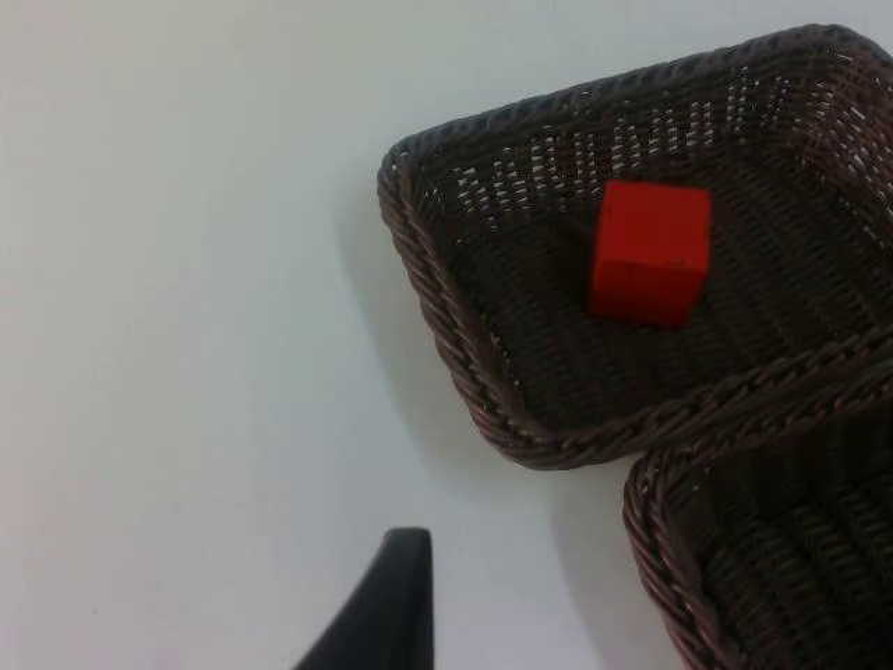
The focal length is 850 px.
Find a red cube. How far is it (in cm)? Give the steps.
Position in the image: (652, 240)
Edge pixels: (644, 322), (659, 185)
Size in the image = √((659 − 644)² + (322 − 185)²) = 138 px
Real size ≈ 6.8 cm
Distance = focal length × real size / size in the image = 850 × 6.8 / 138 = 41.9 cm
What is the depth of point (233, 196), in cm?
49.5
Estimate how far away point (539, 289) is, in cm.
44.9
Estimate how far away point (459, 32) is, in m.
0.565
